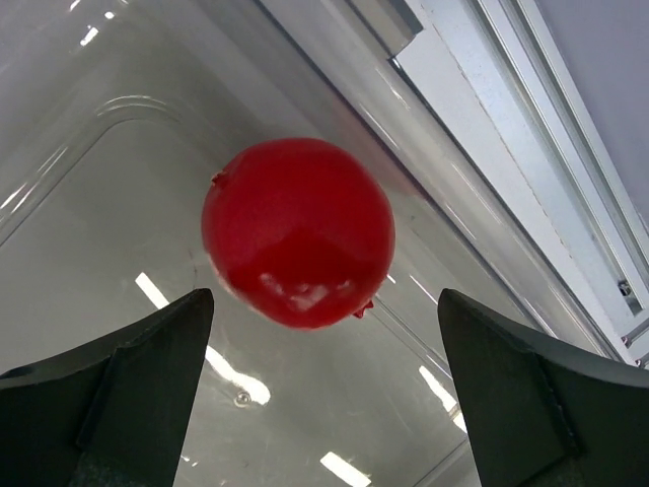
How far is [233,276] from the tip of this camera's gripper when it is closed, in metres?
0.035

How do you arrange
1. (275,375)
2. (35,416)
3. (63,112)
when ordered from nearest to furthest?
(35,416), (63,112), (275,375)

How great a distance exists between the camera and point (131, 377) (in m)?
0.089

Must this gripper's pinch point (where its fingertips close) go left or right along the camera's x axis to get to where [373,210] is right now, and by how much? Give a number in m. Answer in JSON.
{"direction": "right", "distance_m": 0.019}

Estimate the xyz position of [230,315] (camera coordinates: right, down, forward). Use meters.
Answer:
(-0.053, 0.036, 0.213)

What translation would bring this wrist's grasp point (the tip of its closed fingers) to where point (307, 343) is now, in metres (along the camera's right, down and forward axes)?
(-0.010, 0.035, 0.078)

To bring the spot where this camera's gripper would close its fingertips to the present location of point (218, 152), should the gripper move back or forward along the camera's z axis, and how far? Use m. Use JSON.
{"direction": "forward", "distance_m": 0.038}

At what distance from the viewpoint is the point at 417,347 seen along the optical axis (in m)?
0.242

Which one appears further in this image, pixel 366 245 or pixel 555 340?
pixel 366 245

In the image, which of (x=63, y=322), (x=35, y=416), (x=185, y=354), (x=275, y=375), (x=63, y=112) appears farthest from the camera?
(x=275, y=375)

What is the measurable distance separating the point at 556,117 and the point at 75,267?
285mm

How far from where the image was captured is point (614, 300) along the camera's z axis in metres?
0.292

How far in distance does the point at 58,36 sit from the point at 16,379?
145 millimetres

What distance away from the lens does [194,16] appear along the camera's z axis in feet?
0.548

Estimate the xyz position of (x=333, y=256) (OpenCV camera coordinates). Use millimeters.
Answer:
(2, 3, 143)

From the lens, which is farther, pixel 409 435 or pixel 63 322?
pixel 409 435

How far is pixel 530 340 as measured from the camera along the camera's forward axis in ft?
0.307

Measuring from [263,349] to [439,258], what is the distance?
4.42 inches

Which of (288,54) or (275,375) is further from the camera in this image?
(275,375)

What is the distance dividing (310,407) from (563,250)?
0.189 meters

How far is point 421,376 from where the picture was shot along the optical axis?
0.250m

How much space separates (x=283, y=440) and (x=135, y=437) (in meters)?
0.172

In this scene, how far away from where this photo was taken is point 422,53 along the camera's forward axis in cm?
19.6

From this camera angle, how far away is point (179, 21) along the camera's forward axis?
6.54 inches

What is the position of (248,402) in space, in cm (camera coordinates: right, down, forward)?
(-4.7, 9.0, 23.2)

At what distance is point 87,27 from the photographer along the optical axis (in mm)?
157

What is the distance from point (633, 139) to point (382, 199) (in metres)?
0.197
